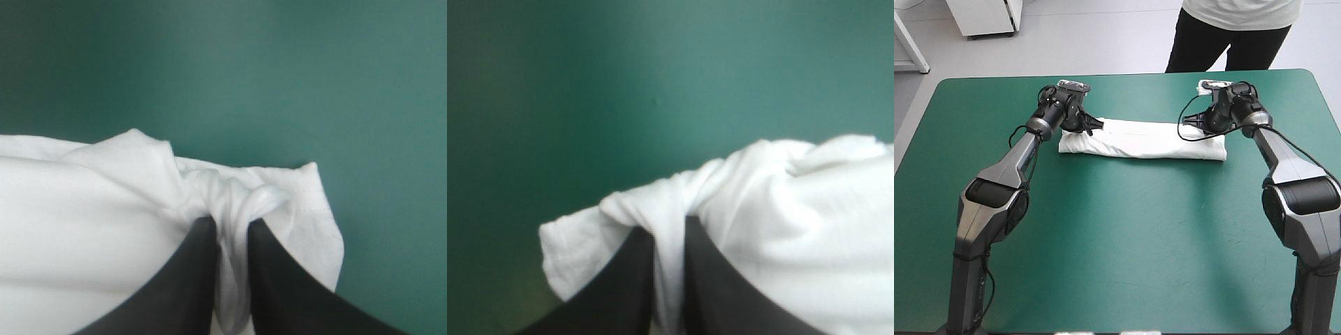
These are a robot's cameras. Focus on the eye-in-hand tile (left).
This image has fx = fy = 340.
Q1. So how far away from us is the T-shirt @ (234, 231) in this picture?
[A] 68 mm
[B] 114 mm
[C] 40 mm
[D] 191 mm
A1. B

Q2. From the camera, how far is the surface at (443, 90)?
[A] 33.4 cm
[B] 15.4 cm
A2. B

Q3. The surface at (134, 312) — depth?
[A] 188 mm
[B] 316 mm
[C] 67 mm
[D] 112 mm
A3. C

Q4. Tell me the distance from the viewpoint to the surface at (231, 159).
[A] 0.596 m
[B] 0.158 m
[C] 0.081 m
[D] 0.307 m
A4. B

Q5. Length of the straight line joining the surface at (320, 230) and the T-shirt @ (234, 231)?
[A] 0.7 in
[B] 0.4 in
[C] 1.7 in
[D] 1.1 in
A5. C

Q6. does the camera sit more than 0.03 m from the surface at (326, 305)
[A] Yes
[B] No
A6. A

